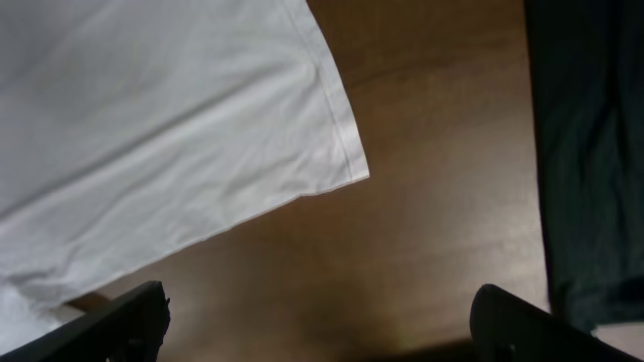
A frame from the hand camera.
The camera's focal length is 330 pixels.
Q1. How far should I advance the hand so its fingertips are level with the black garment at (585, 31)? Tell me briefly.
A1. The axial distance from the jaws to the black garment at (585, 31) is 24.6 centimetres.

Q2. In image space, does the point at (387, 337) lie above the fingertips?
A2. No.

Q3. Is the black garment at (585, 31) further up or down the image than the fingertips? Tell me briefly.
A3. In the image, the black garment at (585, 31) appears further up.

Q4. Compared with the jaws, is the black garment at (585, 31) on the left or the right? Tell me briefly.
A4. Compared with the jaws, the black garment at (585, 31) is off to the right.

